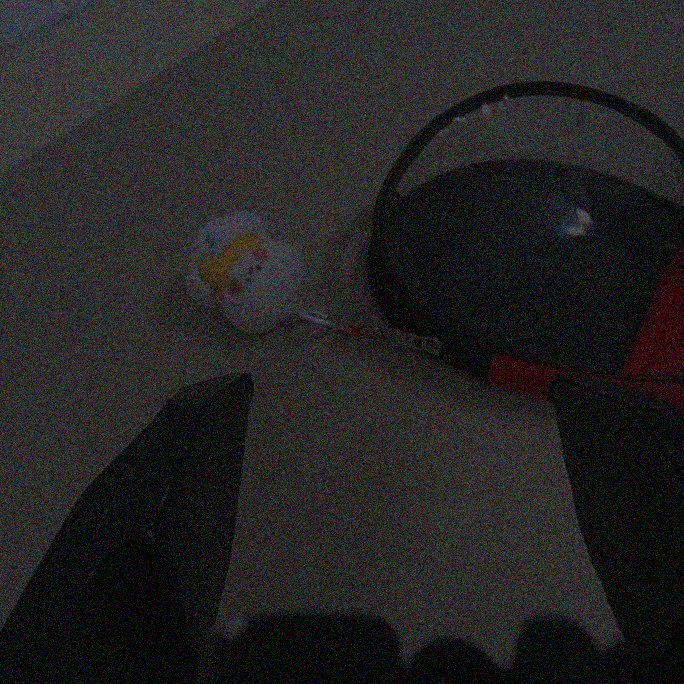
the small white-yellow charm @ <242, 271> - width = 5.7 centimetres
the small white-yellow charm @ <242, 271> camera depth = 24.3 centimetres
